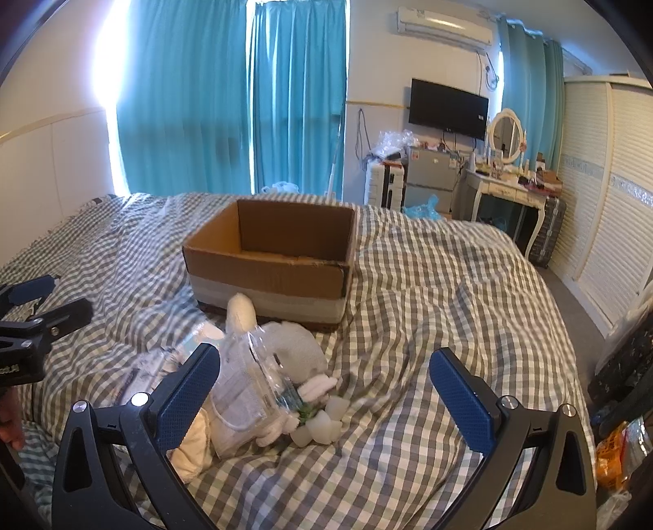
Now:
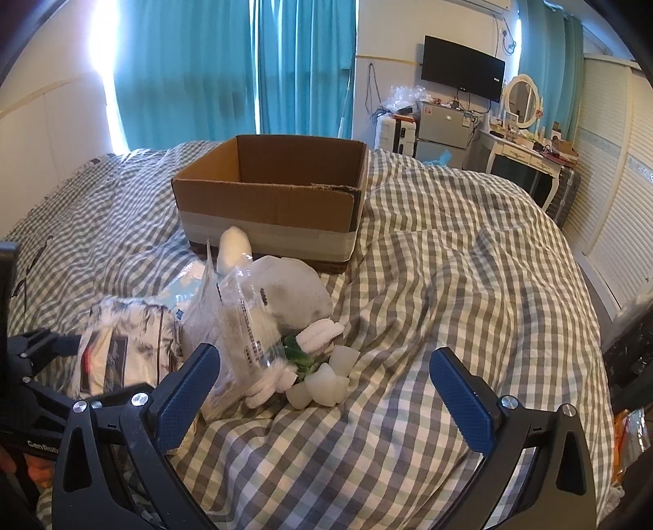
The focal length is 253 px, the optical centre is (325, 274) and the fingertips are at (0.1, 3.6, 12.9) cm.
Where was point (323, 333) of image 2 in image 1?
[319, 386]
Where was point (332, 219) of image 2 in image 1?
[325, 289]
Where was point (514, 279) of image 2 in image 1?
[489, 328]
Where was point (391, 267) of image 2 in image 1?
[377, 326]
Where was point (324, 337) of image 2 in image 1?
[321, 389]
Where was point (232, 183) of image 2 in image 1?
[238, 257]
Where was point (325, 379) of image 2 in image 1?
[323, 422]
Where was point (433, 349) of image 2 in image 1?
[412, 396]
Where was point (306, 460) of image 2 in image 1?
[309, 486]
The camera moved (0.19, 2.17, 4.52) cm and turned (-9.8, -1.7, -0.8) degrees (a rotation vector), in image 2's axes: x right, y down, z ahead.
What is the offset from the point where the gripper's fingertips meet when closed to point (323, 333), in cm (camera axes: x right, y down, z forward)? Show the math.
Same point in image 1: (319, 386)
Lens distortion: small
Corrected for the turn = (319, 386) rotated by (9.8, 1.7, 0.8) degrees = (325, 337)
Parallax in y = 337 - 333 = 4 px, too small to triangulate
Depth ≈ 19.7 cm
Right of the camera = (x - centre x) × depth / focal length = (323 - 325) × 19.7 / 253 = -0.2 cm
Down from the camera = (y - centre y) × depth / focal length = (333 - 274) × 19.7 / 253 = 4.6 cm
From the fingertips = (right, down, depth) - fingertips = (-0.2, 4.6, 19.7) - (0.1, 3.6, 12.9) = (-0.3, 1.0, 6.8) cm
Between the fingers? no
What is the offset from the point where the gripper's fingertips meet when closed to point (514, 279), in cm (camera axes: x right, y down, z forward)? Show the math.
Same point in image 1: (489, 328)
Lens distortion: too large to triangulate
Depth ≈ 24.7 cm
Right of the camera ≈ 23.2 cm
Down from the camera ≈ 0.7 cm
From the fingertips = (right, down, depth) - fingertips = (23.2, 0.7, 24.7) - (0.1, 3.6, 12.9) = (23.1, -2.9, 11.8) cm
Between the fingers? no
